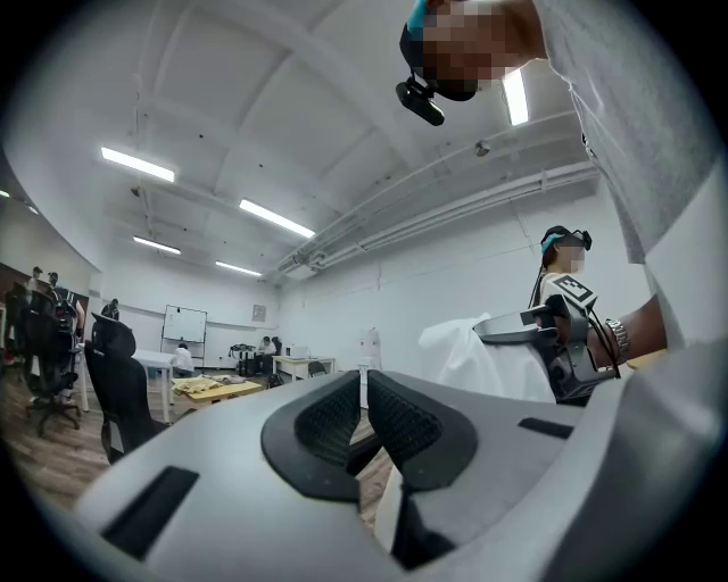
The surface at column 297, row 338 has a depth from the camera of 483 centimetres.
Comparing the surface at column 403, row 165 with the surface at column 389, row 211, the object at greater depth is the surface at column 389, row 211.
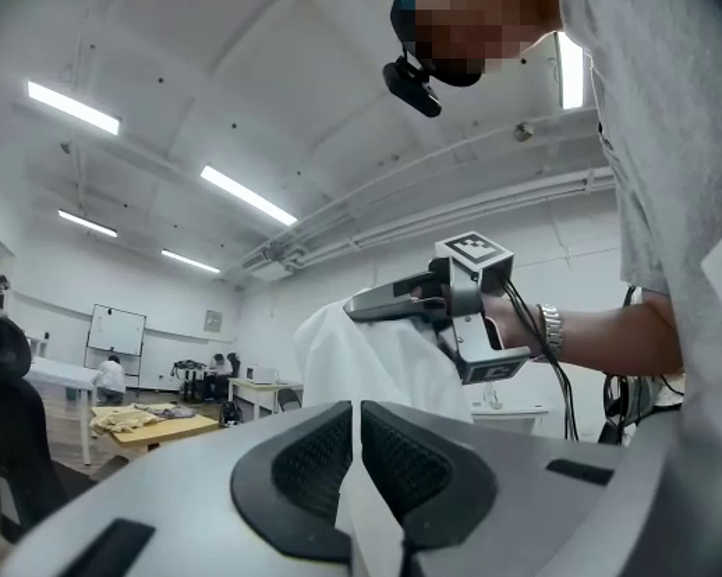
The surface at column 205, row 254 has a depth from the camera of 431 centimetres.
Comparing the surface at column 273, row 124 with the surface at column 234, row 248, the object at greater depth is the surface at column 234, row 248.
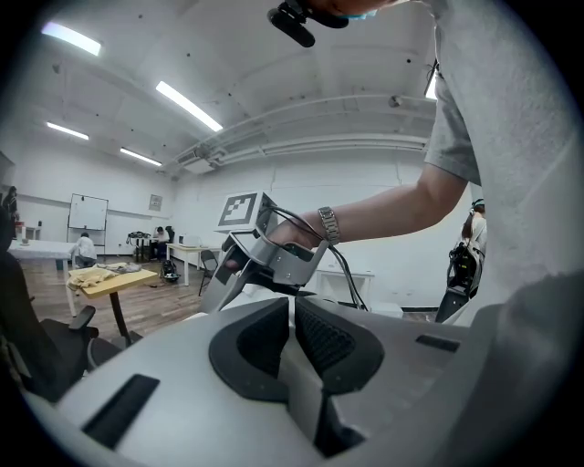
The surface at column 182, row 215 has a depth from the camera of 413 centimetres.
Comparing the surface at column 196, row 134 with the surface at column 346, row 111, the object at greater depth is the surface at column 196, row 134.
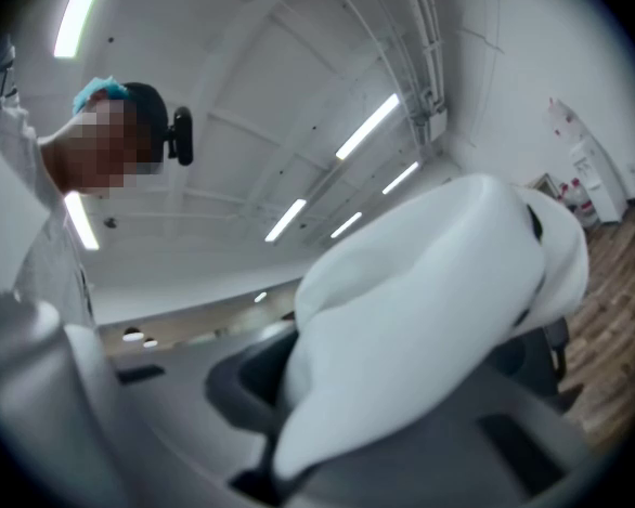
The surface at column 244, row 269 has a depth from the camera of 410 centimetres.
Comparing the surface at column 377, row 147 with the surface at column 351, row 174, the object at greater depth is the surface at column 351, row 174.
